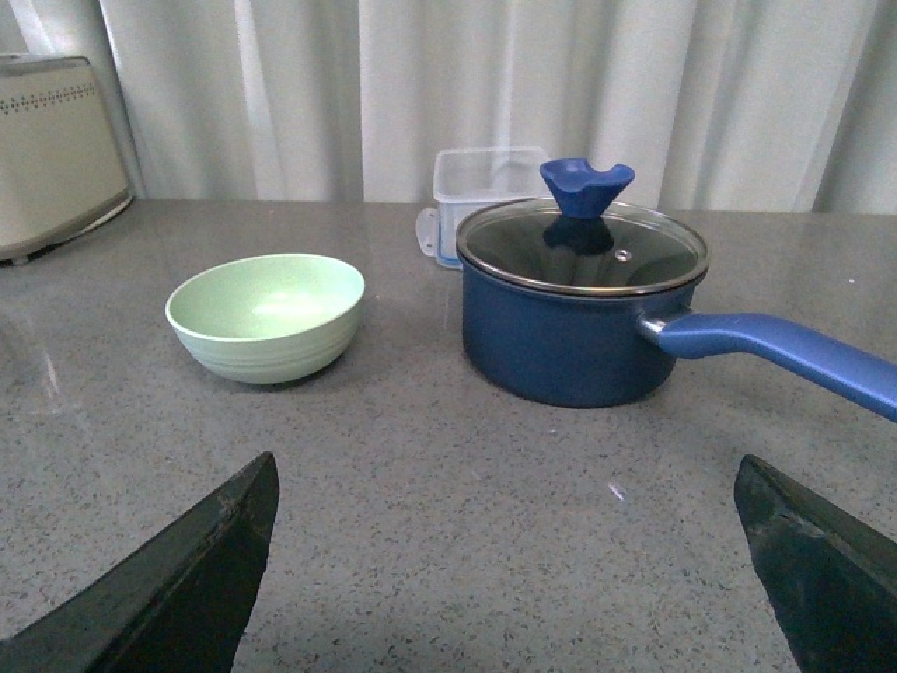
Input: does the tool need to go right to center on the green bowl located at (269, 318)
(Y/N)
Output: N
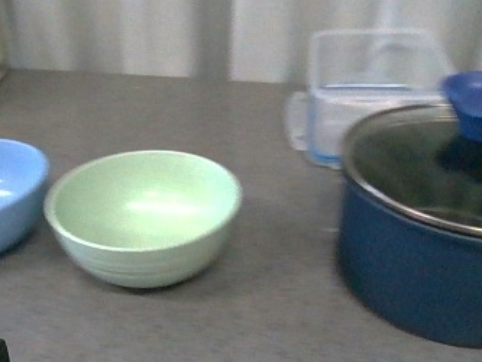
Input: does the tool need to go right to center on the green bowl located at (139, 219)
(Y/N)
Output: N
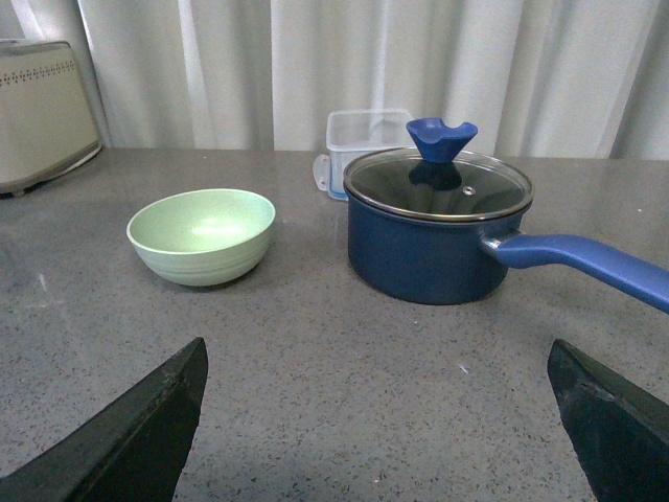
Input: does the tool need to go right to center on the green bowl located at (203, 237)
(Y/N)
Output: N
